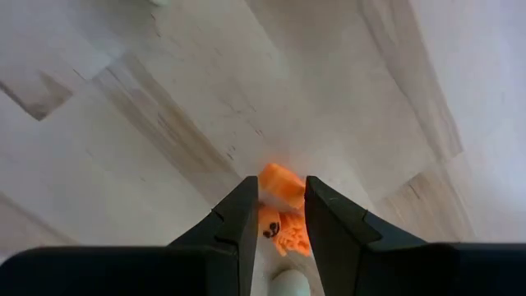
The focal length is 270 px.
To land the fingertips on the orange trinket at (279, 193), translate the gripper 0.3 cm to the left, 0.4 cm down and 0.6 cm forward.
